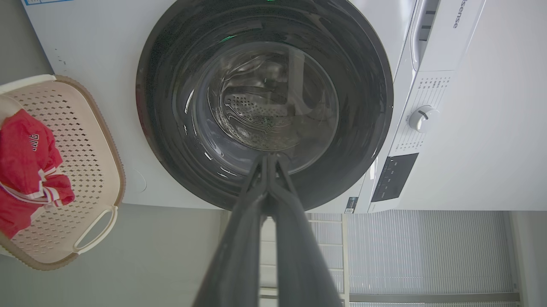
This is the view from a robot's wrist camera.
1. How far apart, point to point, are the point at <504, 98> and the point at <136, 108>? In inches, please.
Approx. 33.8 inches
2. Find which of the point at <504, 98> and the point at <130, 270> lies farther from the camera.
The point at <130, 270>
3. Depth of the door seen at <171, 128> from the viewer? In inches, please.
Approx. 17.3 inches
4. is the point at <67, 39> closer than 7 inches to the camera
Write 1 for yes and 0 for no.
0
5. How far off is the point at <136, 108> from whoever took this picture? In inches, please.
Approx. 18.3 inches
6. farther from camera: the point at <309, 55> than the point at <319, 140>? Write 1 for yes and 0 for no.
0
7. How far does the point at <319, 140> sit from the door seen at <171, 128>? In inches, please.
Approx. 12.7 inches
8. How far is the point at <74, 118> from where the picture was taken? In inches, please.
Approx. 16.4 inches
